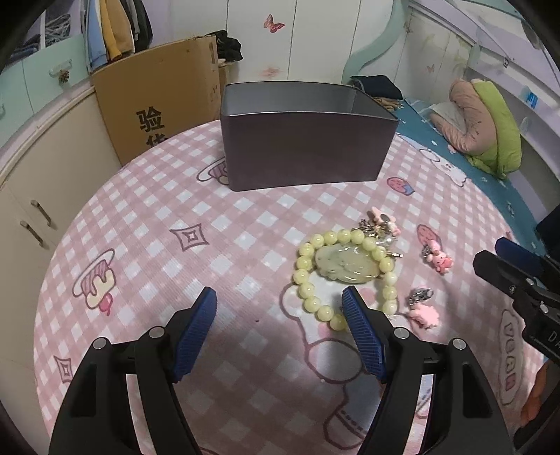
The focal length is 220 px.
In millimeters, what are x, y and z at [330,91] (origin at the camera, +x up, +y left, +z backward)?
(159, -55, -198)

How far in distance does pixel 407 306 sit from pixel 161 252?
17.7cm

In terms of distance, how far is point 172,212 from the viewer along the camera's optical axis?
161 millimetres

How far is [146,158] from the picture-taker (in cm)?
21.0

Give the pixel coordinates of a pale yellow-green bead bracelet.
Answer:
(314, 277)

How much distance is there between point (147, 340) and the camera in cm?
6.5

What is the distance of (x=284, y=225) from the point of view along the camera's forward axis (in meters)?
0.159

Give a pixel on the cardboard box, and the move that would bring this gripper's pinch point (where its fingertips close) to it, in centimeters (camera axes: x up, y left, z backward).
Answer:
[156, 91], offset (53.0, 42.9, -40.4)

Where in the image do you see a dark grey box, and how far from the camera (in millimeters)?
(305,147), 153 millimeters

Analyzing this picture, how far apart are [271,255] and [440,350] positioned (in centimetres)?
11.4

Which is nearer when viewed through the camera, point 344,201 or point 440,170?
point 344,201

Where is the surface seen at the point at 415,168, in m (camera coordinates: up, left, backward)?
(0.083, -0.166, -0.222)

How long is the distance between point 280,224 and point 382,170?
136 millimetres

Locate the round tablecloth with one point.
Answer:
(147, 224)

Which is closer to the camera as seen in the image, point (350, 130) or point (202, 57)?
point (350, 130)

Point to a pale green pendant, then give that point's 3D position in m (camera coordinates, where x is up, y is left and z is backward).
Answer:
(344,264), at (-0.019, -0.040, -0.133)

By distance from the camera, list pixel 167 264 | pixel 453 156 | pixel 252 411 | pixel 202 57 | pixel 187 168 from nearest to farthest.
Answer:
pixel 252 411 → pixel 167 264 → pixel 187 168 → pixel 202 57 → pixel 453 156

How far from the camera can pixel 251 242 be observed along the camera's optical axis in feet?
0.488

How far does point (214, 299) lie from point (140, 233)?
0.300ft

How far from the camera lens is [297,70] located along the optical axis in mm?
1130

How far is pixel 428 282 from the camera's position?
5.30 inches

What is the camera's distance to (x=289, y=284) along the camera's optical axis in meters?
0.132
